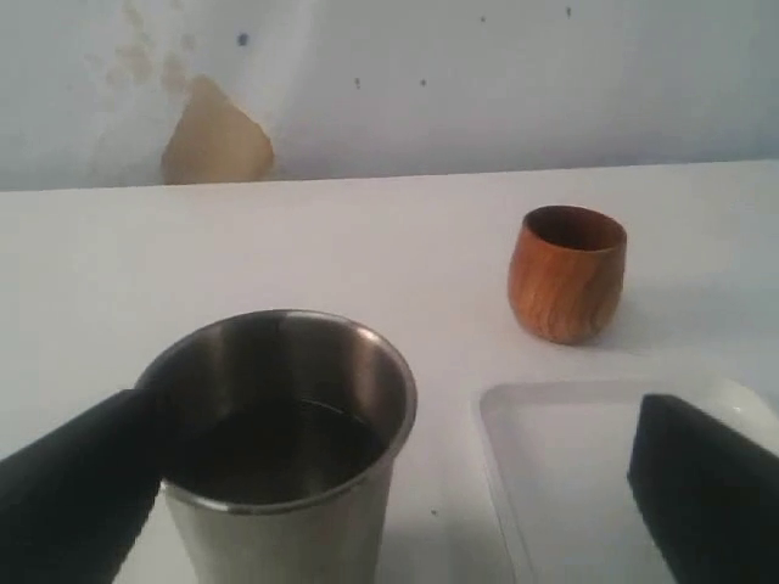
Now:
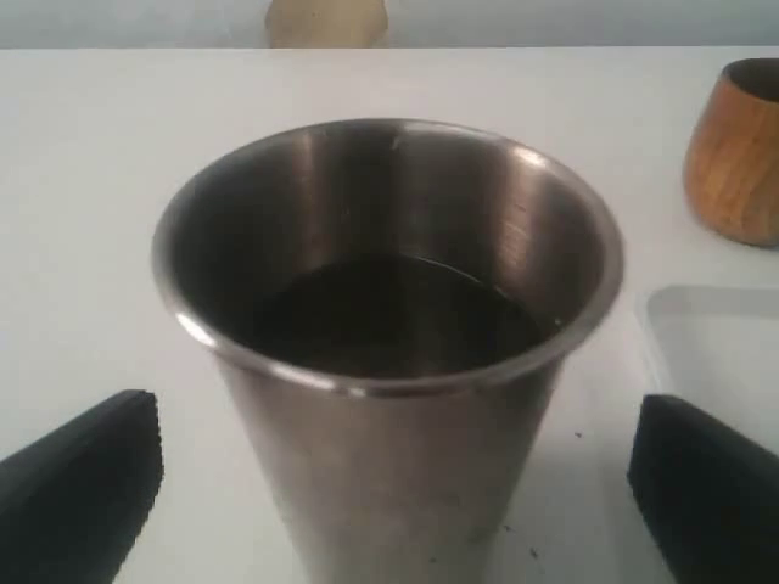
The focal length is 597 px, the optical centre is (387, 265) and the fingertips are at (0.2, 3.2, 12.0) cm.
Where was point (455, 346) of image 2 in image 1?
[326, 462]
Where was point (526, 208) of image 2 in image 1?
[367, 368]
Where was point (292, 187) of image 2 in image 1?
[211, 365]
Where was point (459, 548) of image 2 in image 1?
out of view
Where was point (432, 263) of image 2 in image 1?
[310, 402]
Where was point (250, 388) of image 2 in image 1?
[185, 514]
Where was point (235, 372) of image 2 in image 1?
[176, 503]
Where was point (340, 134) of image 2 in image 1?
[242, 324]
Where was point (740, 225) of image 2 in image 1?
[547, 330]
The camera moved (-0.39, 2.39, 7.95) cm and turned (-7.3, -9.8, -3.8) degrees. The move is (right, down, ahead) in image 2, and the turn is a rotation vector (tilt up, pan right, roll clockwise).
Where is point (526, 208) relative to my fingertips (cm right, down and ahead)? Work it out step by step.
In image 1: (367, 368)
Lens distortion: small
With the camera's turn undone = (367, 368) rotated by (7.3, 9.8, 3.8) degrees = (465, 293)
Shift in y = 293 - 208 = 85 px
Pixels from centre = 293 - 265 = 28 px
Depth = (focal length * move down - pixels from centre * move ahead) / shift = (597 * 2.39 - 28 * 7.95) / 85 = (1426.83 - 222.6) / 85 = 1204.23 / 85 = 14.2 cm
Right of the camera = (x - centre x) * depth / focal length = (526 - 387) * 14.2 / 597 = 3.3 cm
Down from the camera = (y - centre y) * depth / focal length = (208 - 265) * 14.2 / 597 = -1.4 cm
Offset = (right, down, depth) - fingertips = (3.3, -1.4, 14.2) - (0.2, 3.2, 12.0) = (3.1, -4.6, 2.2) cm
Is that point where the fingertips would close? no
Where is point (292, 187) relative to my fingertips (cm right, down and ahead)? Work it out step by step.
In image 1: (211, 365)
Lens distortion: small
With the camera's turn undone = (211, 365) rotated by (7.3, 9.8, 3.8) degrees = (316, 278)
Shift in y = 278 - 187 = 91 px
Pixels from centre = 278 - 265 = 13 px
Depth = (focal length * move down - pixels from centre * move ahead) / shift = (597 * 2.39 - 13 * 7.95) / 91 = (1426.83 - 103.35) / 91 = 1323.48 / 91 = 14.5 cm
Right of the camera = (x - centre x) * depth / focal length = (292 - 387) * 14.5 / 597 = -2.3 cm
Down from the camera = (y - centre y) * depth / focal length = (187 - 265) * 14.5 / 597 = -1.9 cm
Offset = (right, down, depth) - fingertips = (-2.3, -1.9, 14.5) - (0.2, 3.2, 12.0) = (-2.5, -5.1, 2.5) cm
Is that point where the fingertips would close? no
